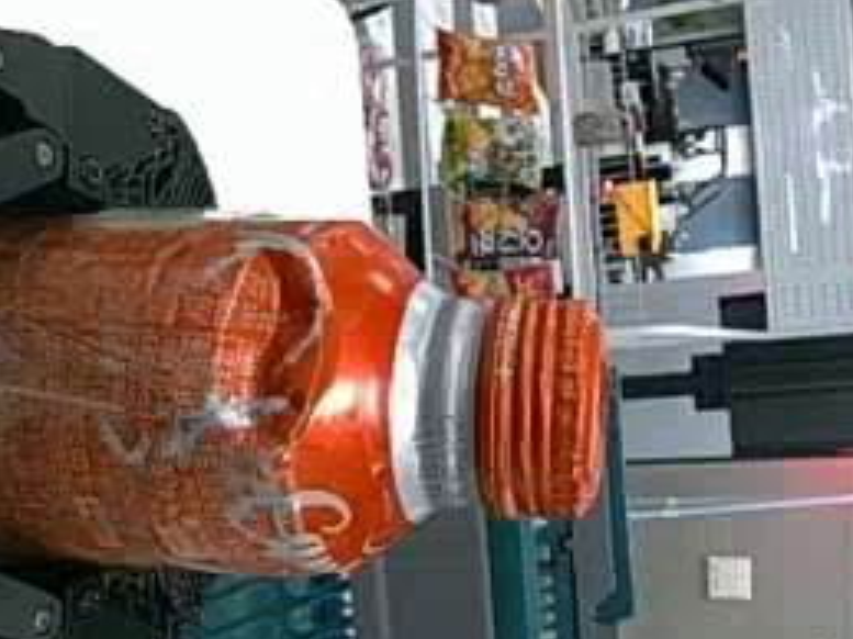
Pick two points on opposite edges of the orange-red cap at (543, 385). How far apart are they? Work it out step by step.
True size ≈ 3.9 cm
Edges: (543, 301), (543, 515)
Size in pixels = 515 - 301 = 214 px
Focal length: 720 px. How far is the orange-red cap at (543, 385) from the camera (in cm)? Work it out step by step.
Distance = focal length × true size / size in pixels = 720 × 3.9 / 214 = 13.1 cm
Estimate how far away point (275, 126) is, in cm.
57.9
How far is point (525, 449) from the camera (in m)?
0.124
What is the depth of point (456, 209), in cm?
148.9
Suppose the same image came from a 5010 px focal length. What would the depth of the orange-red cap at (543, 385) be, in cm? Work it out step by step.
Distance = focal length × true size / size in pixels = 5010 × 3.9 / 214 = 91.3 cm
